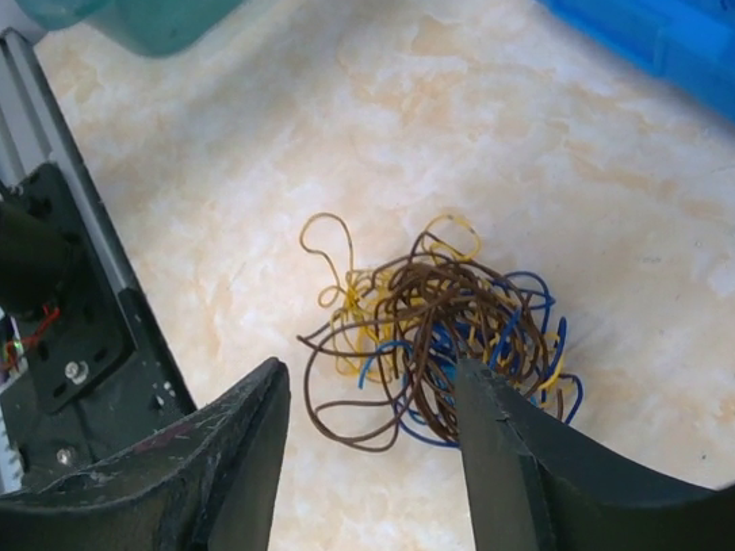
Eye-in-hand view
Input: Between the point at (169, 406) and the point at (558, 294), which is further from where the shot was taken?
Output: point at (169, 406)
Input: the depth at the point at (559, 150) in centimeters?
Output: 29.6
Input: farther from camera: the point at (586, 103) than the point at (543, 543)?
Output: Yes.
